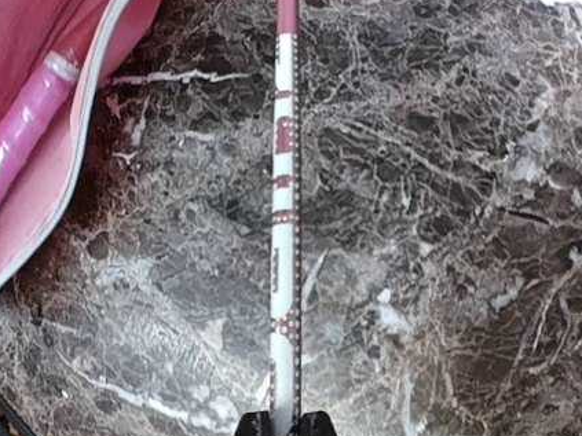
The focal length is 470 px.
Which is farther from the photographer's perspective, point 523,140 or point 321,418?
point 523,140

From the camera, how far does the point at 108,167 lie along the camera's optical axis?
0.815 ft

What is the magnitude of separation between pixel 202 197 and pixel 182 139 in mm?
34

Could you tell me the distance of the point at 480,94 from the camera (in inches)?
7.20

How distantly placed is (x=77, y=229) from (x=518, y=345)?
0.751ft

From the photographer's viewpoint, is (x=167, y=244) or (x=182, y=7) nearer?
(x=167, y=244)

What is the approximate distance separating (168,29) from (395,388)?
0.222 meters

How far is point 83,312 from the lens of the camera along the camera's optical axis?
0.238 meters

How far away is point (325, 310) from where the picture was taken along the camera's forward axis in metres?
0.192

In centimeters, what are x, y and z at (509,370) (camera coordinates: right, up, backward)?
(8.3, -5.9, -16.1)

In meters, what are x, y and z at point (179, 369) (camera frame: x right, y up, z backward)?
(-0.052, -0.072, -0.211)

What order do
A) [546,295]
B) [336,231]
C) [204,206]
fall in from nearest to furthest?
[546,295]
[336,231]
[204,206]

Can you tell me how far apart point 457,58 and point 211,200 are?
130 mm

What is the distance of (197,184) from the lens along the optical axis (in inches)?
8.84

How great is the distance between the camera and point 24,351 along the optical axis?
25.1cm

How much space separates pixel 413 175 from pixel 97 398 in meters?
0.195

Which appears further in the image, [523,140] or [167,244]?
[167,244]

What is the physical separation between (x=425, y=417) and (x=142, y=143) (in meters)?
0.191

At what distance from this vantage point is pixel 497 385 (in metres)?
0.162

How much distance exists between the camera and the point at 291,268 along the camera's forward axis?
104mm

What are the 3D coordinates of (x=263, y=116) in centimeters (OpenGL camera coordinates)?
(-1.3, 4.8, -21.8)

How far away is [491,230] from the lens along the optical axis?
173 mm

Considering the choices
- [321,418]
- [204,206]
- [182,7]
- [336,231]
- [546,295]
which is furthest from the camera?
[182,7]
